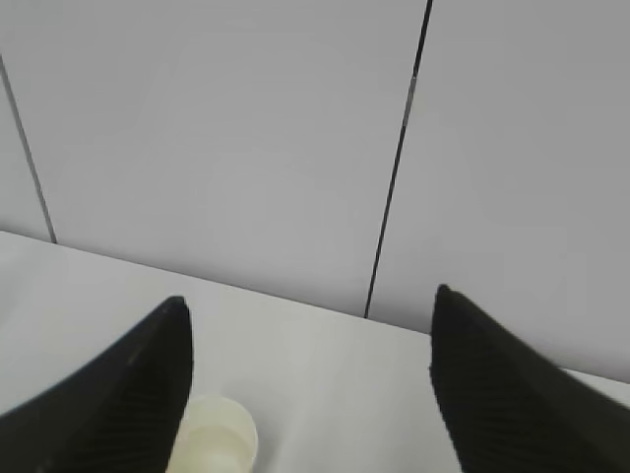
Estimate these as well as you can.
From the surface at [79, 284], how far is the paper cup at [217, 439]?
27.8 cm

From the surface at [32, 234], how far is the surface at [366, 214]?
44.6 cm

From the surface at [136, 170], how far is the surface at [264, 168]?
15.1 cm

